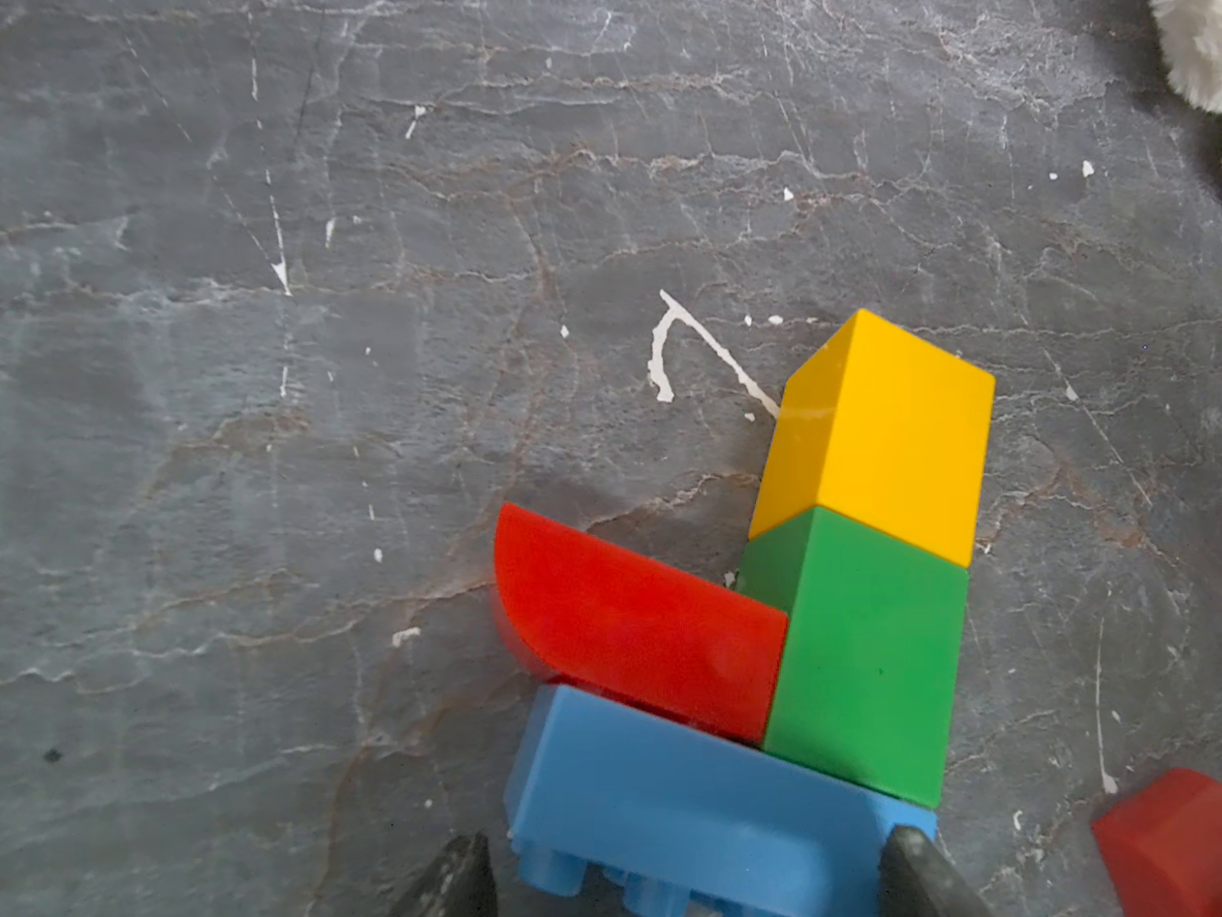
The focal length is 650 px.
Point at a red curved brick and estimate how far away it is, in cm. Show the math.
Location: (631, 629)
Edge pixels: (495, 579), (774, 688)
Apparent size = √((774 − 495)² + (688 − 579)²) = 300 px
Physical size ≈ 4.5 cm
Distance = focal length × physical size ÷ apparent size = 650 × 4.5 ÷ 300 = 9.8 cm
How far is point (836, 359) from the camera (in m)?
0.125
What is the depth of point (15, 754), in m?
0.096
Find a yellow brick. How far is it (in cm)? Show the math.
Location: (883, 435)
Edge pixels: (864, 524), (892, 323)
Apparent size = √((892 − 864)² + (524 − 323)²) = 203 px
Physical size ≈ 3.8 cm
Distance = focal length × physical size ÷ apparent size = 650 × 3.8 ÷ 203 = 12.2 cm
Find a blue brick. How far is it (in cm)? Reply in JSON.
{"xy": [694, 828], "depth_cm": 9.3}
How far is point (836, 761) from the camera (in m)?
0.101
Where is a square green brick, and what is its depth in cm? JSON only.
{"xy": [863, 658], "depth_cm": 10.7}
